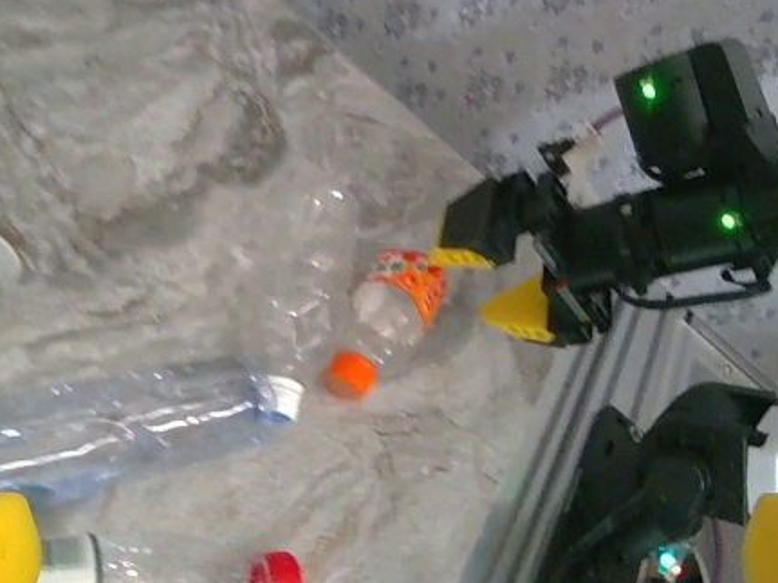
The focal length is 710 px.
Depth-wise, along the approach, the red cap located at column 275, row 574 lies in front of the fingers by 0.180 meters.
The tool-frame vertical offset from the gripper line to the red cap located at column 275, row 574 comes out to 0.215 meters down.
Laterally, the red cap located at column 275, row 574 lies away from the gripper tips by 0.055 meters to the left.
The Euclidean distance from the gripper fingertips to the orange cap located at column 352, row 374 is 0.368 meters.
